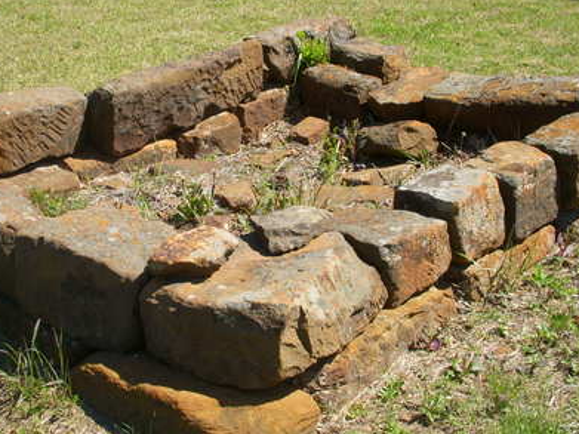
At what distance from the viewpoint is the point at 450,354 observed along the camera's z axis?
12.9ft

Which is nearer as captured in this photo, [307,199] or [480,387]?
[480,387]

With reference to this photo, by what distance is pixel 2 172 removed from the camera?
5.21m

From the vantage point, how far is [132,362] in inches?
141

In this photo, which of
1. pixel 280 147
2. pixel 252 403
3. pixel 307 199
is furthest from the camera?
pixel 280 147

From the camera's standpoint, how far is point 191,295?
334 centimetres

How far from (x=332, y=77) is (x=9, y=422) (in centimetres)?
378

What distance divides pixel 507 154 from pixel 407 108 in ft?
4.92

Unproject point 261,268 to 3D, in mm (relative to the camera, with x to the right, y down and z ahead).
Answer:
(-120, 221, 3513)

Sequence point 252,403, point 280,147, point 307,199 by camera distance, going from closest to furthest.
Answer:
point 252,403 → point 307,199 → point 280,147

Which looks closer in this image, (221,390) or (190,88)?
(221,390)

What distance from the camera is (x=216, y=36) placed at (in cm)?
934

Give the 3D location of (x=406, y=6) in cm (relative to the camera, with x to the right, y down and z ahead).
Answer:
(151, -271, 1052)

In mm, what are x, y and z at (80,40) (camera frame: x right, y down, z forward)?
(-2409, -2033, 9380)

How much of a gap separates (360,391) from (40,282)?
156 cm

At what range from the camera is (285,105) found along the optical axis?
663cm

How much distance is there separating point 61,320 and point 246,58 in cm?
304

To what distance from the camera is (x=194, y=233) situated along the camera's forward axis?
3.66 m

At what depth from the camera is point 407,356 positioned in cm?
392

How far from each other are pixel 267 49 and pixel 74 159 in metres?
1.79

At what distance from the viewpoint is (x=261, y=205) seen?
5.06 meters

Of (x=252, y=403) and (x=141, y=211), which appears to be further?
(x=141, y=211)

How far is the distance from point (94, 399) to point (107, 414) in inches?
3.9
